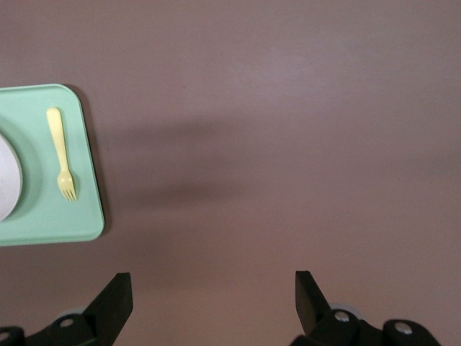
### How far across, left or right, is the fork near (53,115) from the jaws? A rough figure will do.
Roughly 27 centimeters to the left.

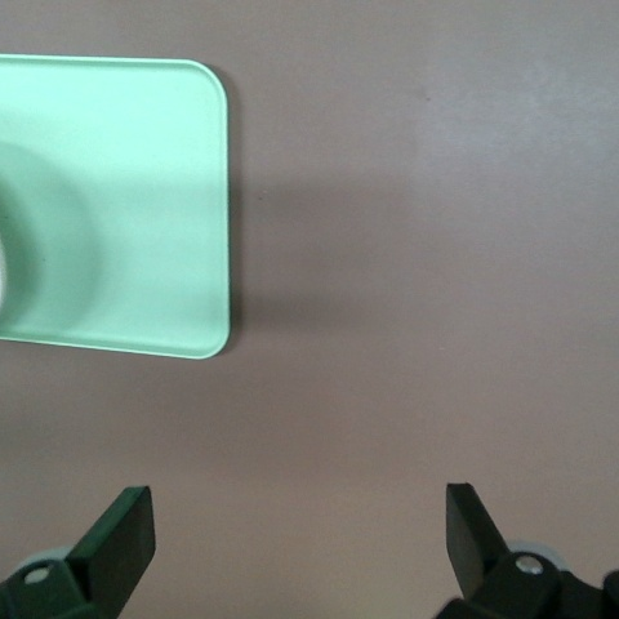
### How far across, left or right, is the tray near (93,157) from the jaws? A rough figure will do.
Roughly 20 centimeters to the left.

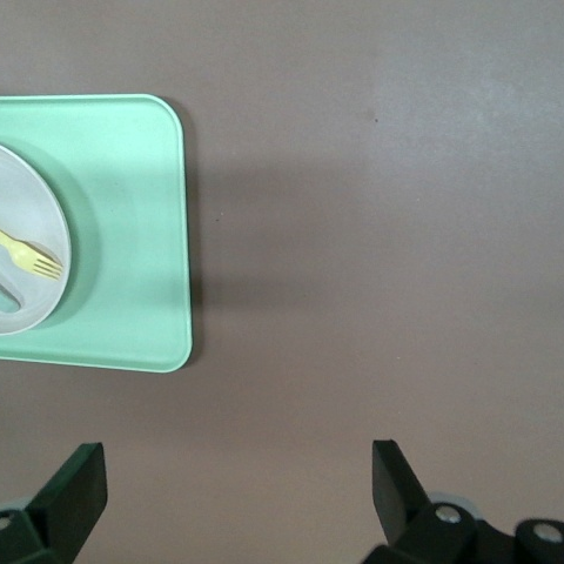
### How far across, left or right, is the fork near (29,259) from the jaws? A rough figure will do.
Roughly 22 centimeters to the left.

